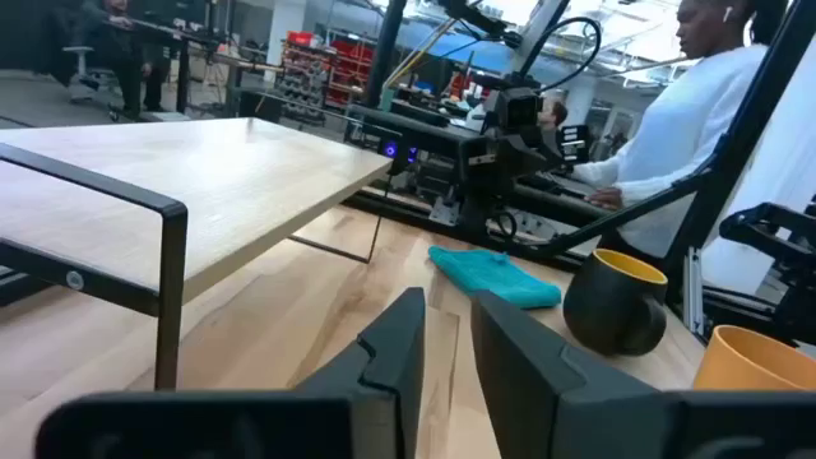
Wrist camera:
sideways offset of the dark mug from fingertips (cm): right by 22.3
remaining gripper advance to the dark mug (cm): 32.4
